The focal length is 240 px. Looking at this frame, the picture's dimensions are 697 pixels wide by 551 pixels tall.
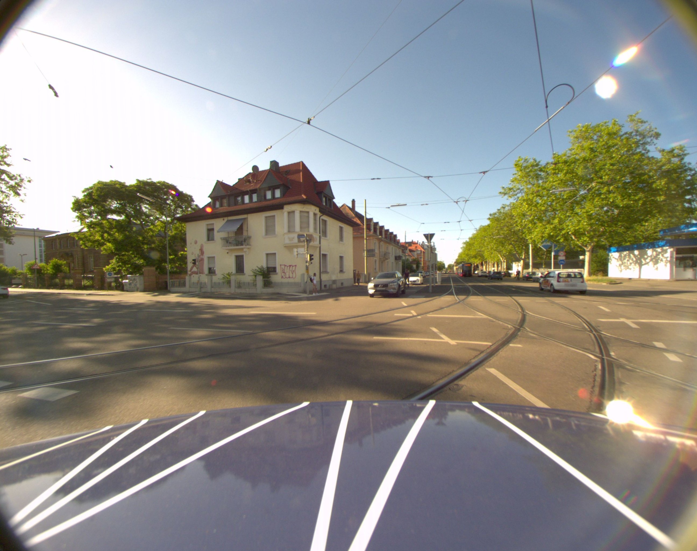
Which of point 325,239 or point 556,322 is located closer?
point 556,322

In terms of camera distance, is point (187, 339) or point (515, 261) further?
point (515, 261)

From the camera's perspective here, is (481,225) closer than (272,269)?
No

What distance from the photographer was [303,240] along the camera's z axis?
20.1 meters

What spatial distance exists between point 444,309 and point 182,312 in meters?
11.8

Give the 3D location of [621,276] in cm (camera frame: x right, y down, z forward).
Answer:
(3310, -22, 2987)

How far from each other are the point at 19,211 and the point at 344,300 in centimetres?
3192

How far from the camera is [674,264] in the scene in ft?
77.4

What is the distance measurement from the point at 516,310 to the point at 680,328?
365 centimetres

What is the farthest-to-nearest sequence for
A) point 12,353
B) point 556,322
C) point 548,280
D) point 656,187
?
point 656,187 > point 548,280 > point 556,322 > point 12,353

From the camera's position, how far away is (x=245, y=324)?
8346 millimetres

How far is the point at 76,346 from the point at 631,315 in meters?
15.8

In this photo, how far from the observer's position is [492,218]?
45.7m

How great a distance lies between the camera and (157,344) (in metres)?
5.94

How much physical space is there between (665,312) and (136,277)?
121 feet

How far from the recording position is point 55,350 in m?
5.63

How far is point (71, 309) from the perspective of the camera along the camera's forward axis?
13.4m

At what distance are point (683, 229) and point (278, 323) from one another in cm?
3580

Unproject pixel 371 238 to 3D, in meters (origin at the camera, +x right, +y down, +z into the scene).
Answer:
(3.34, -6.10, 37.47)

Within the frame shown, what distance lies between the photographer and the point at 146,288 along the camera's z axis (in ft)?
82.3

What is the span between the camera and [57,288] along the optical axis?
33.0 m

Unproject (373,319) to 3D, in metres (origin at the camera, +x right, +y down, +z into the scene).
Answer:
(0.76, 1.33, 7.88)

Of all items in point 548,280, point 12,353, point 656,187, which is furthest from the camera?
point 656,187
